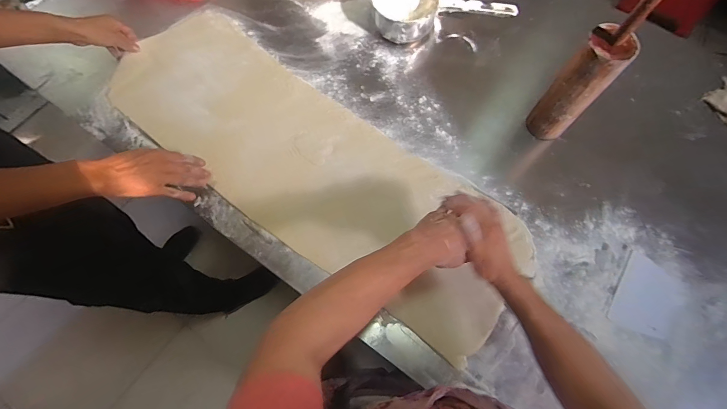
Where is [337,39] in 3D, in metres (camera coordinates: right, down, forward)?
(-0.068, -0.422, 0.893)

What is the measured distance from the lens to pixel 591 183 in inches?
30.20

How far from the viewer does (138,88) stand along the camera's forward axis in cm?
83.0

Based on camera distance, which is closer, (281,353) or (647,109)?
(281,353)

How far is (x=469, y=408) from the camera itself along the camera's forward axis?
1.136ft

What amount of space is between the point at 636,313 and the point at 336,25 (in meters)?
0.93

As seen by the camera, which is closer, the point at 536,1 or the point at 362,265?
the point at 362,265

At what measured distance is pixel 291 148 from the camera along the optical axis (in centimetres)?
77.6

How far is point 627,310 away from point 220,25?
1.13 metres

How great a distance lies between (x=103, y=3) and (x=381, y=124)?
0.92 meters

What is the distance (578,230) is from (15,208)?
950 millimetres

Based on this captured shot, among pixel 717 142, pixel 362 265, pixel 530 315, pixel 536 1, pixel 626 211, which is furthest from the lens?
pixel 536 1

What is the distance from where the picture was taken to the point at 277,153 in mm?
773

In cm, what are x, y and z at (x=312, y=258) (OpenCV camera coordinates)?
(-10.0, 10.6, 68.5)

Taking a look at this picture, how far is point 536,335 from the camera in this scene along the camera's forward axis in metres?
0.47

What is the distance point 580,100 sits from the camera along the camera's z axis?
0.66m

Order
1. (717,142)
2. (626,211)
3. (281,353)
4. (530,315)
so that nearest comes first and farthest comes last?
1. (281,353)
2. (530,315)
3. (626,211)
4. (717,142)

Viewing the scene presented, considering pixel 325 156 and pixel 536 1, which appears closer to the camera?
pixel 325 156

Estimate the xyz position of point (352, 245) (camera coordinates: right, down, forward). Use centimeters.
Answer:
(-2.3, 8.1, 68.8)

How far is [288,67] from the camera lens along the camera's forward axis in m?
0.86

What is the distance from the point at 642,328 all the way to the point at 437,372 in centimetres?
41.3

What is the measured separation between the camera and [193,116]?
2.613 ft

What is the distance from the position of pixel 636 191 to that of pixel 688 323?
0.28m
